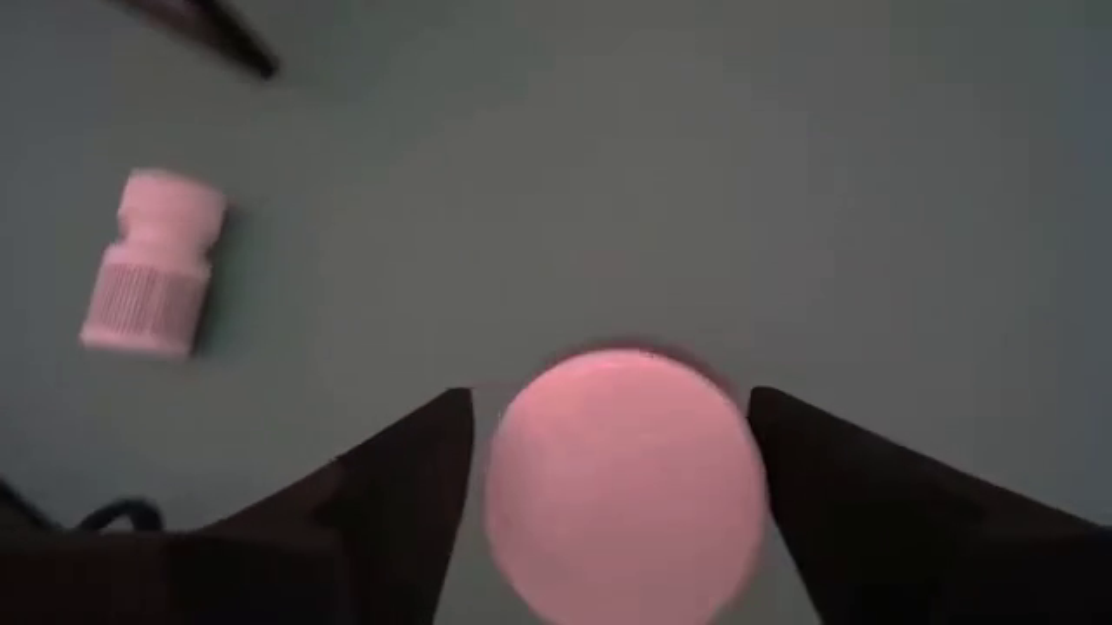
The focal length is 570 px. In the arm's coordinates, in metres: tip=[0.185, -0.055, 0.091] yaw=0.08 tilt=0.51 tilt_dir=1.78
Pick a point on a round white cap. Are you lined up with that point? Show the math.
Round white cap: pixel (628, 483)
Where the gripper would land: (612, 415)
Offset right in the image ≈ 0.003 m
Offset up in the image ≈ -0.012 m
Image right, in the arm's axes = (cos(yaw), sin(yaw)) = (cos(0.08), sin(0.08)) = (0.997, 0.080)
Image up, in the arm's axes = (-sin(yaw), cos(yaw)) = (-0.080, 0.997)
Move = offset right × image right + offset up × image up = 0.003 × (0.997, 0.080) + (-0.012) × (-0.080, 0.997) = (0.004, -0.012) m
New position = tip + move = (0.185, -0.055) + (0.004, -0.012) = (0.189, -0.067) m
Distance to move = √(0.004² + (-0.012)²) = 0.013 m
Lined up (within 0.02 m)? 0.013 < 0.02, so yes
